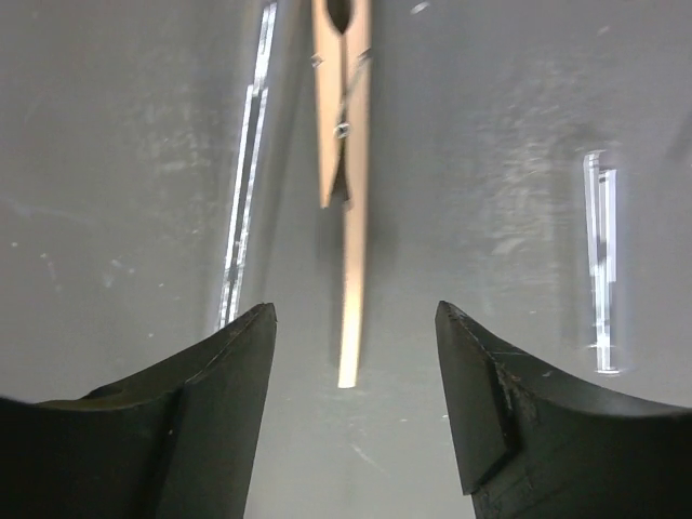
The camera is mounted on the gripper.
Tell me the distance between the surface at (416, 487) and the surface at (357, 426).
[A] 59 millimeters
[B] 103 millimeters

[A] 59 millimeters

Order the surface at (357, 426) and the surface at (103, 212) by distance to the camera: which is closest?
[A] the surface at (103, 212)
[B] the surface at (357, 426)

[A] the surface at (103, 212)

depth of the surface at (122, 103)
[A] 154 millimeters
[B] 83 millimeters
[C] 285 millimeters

[A] 154 millimeters

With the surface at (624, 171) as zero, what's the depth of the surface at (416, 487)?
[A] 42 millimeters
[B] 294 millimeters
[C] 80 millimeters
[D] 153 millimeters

[C] 80 millimeters

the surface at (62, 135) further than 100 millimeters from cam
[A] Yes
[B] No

[A] Yes

